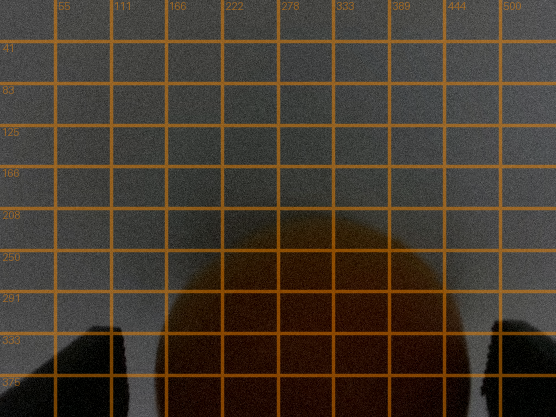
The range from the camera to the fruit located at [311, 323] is 3.3 in.
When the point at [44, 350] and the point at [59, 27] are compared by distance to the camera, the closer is the point at [59, 27].
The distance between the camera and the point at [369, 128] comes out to 3.8 in.
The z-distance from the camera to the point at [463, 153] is 3.9 in.
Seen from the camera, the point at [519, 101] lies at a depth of 3.7 in.
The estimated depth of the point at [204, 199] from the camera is 4.1 in.
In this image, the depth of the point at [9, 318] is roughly 4.7 in.
